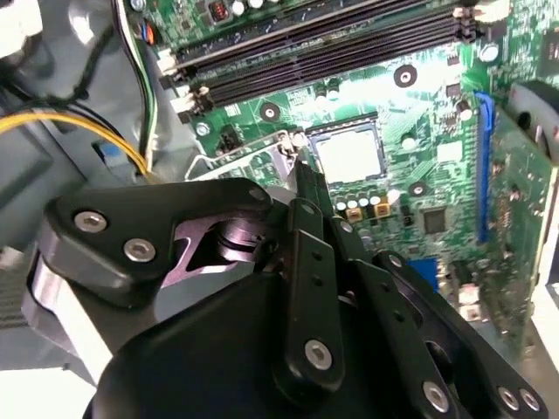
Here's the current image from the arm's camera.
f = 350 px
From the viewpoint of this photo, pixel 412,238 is 250 mm away.
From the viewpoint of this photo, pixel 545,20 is 154 mm away.
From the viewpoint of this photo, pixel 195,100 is 187 mm away.
